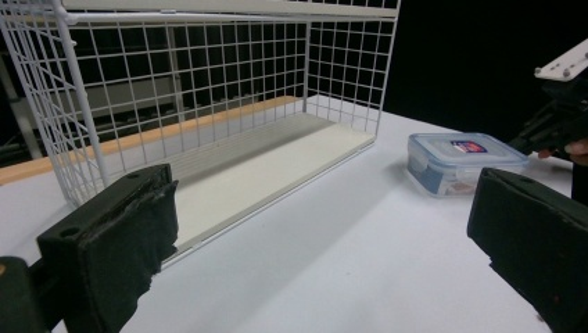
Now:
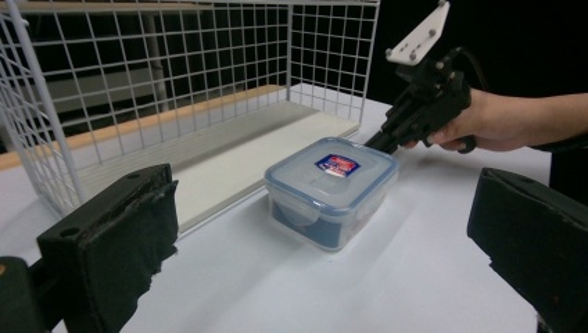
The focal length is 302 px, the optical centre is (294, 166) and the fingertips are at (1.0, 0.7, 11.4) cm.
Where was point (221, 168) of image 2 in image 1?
[239, 178]
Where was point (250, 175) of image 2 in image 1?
[267, 186]
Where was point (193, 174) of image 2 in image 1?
[212, 183]
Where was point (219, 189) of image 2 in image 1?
[238, 199]
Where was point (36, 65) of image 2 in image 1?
[80, 78]
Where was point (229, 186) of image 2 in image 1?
[247, 196]
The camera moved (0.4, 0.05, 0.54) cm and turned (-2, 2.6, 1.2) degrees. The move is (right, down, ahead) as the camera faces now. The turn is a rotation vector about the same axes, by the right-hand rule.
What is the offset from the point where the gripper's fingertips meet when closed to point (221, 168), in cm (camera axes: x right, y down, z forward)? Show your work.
Same point in image 1: (239, 178)
Lens distortion: small
Corrected for the turn = (239, 178) rotated by (2, -2.6, -1.2) degrees = (225, 169)
Disparity in x = 225 - 221 = 4 px, too small to triangulate
Depth by eye ≈ 34.8 cm
Right of the camera = (x - centre x) × depth / focal length = (221 - 294) × 34.8 / 302 = -8.4 cm
Down from the camera = (y - centre y) × depth / focal length = (168 - 166) × 34.8 / 302 = 0.2 cm
From the fingertips = (right, down, depth) - fingertips = (-8.4, 0.2, 34.8) - (1.0, 0.7, 11.4) = (-9.4, -0.5, 23.4) cm
If I closed now, would that point be between the fingertips? no
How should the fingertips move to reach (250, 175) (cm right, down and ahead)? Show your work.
Same point in image 1: (267, 186)
Lens distortion: small
Corrected for the turn = (267, 186) rotated by (2, -2.6, -1.2) degrees = (253, 176)
Disparity in x = 253 - 250 = 3 px, too small to triangulate
Depth by eye ≈ 33.9 cm
Right of the camera = (x - centre x) × depth / focal length = (250 - 294) × 33.9 / 302 = -4.9 cm
Down from the camera = (y - centre y) × depth / focal length = (175 - 166) × 33.9 / 302 = 1.0 cm
From the fingertips = (right, down, depth) - fingertips = (-4.9, 1.0, 33.9) - (1.0, 0.7, 11.4) = (-5.9, 0.3, 22.5) cm
If I closed now, would that point be between the fingertips? no
